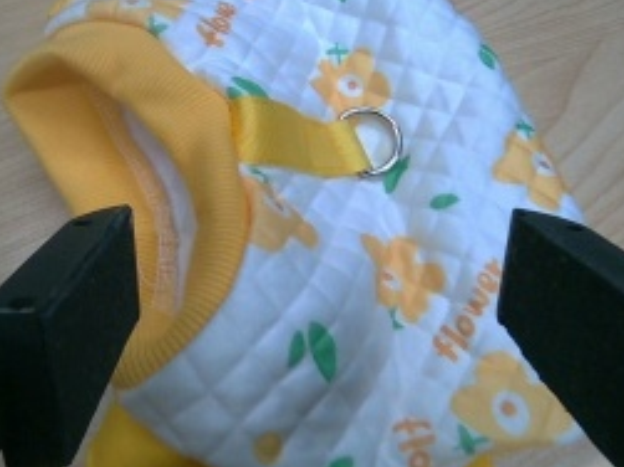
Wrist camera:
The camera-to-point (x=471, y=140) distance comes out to 6.7 in.
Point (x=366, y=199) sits 6.8 in from the camera.
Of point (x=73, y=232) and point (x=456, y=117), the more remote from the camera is point (x=456, y=117).
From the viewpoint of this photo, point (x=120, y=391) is 4.4 in away.
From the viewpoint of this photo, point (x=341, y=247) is 5.7 in away.
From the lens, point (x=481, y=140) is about 6.7 in away.
